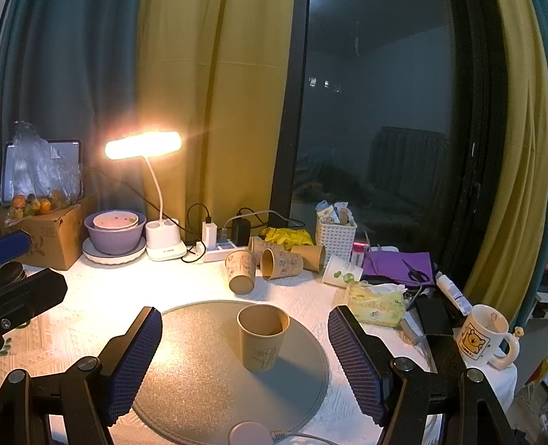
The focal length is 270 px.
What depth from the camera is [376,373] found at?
0.233 ft

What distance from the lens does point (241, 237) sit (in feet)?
2.339

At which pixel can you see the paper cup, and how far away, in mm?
(263,338), 321 mm

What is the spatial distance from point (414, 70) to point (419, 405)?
3.872ft

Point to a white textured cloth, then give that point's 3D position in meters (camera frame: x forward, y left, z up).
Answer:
[82, 300], at (0.419, 0.373, -0.152)

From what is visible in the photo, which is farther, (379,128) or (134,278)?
(379,128)

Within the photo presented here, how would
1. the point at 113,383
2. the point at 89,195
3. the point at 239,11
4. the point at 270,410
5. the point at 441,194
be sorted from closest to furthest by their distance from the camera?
1. the point at 113,383
2. the point at 270,410
3. the point at 239,11
4. the point at 89,195
5. the point at 441,194

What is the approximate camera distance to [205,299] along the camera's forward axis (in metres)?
0.516

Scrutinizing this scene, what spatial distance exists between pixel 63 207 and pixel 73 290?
0.706 ft

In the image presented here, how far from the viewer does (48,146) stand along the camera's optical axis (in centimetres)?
49.7

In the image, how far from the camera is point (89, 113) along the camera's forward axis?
0.570 m

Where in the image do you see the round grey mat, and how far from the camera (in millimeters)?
[183, 366], 338 millimeters

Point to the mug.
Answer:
(484,335)

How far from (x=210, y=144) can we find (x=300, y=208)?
0.356 m

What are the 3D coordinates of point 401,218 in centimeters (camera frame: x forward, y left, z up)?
(105.9, -53.8, 2.2)

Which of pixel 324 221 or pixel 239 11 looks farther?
pixel 324 221

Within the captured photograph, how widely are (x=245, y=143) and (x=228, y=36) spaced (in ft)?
0.923

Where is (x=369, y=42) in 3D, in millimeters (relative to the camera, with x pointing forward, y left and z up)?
(764, -353, 633)

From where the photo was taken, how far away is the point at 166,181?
645mm

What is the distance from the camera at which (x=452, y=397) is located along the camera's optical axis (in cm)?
5.8

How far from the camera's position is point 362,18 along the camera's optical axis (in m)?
0.727
